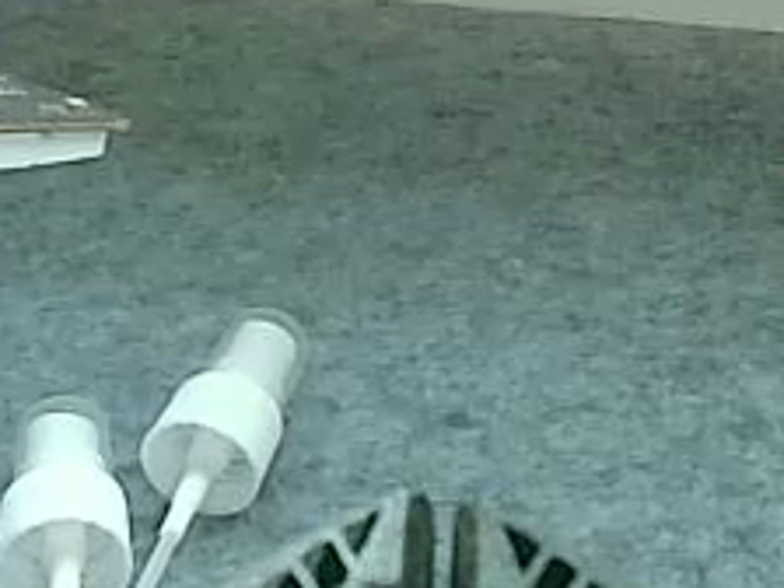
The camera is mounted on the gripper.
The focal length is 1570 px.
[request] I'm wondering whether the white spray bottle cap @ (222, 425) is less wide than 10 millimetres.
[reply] no
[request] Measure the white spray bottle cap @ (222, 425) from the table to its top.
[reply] It stands 21 millimetres high.
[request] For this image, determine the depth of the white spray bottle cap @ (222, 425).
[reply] Roughly 291 millimetres from the viewpoint.
